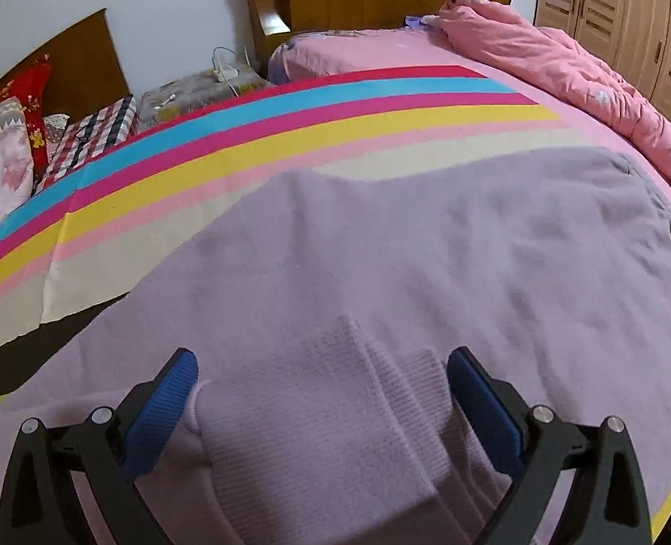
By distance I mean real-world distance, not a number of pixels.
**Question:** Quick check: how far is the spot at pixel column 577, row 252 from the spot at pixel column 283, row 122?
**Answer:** My estimate is 28.0 cm.

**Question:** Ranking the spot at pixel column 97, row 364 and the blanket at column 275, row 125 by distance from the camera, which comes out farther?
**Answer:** Farther: the blanket at column 275, row 125

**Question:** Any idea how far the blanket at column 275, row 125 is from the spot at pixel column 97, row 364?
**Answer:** Best guess: 25.1 cm.

